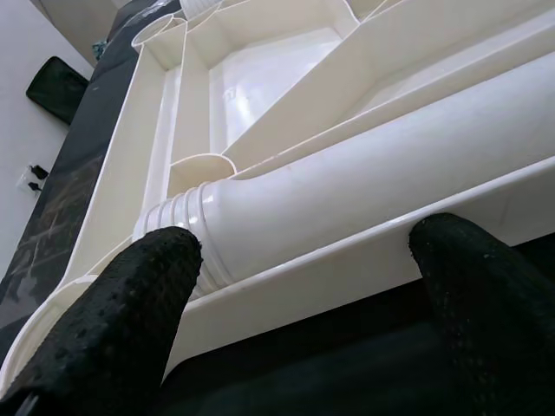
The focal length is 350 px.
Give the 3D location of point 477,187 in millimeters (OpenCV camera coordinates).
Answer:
(51, -5, 92)

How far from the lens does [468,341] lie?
0.07m

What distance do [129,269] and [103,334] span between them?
0.051ft

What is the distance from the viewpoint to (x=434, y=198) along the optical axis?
0.10m

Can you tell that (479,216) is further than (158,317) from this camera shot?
Yes

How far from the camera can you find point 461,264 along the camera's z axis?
0.08m

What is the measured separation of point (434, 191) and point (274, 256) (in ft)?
0.16

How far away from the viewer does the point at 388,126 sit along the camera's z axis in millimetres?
109

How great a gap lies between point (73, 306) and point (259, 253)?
5.3 cm

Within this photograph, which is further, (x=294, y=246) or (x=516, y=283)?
(x=294, y=246)

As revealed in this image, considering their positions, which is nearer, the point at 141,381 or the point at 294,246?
the point at 141,381

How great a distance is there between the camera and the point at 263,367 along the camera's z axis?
0.426ft

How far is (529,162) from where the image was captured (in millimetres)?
94

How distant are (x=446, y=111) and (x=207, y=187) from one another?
0.249 feet

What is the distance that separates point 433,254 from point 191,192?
0.07 meters

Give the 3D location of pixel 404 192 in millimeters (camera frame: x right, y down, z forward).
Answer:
(34, -4, 99)

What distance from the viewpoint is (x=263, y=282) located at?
10.5cm

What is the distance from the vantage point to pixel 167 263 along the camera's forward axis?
80 mm

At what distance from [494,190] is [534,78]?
0.03 m

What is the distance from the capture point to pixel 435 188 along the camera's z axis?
3.83 inches

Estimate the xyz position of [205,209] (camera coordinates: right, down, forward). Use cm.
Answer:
(-2.4, 0.0, 10.9)
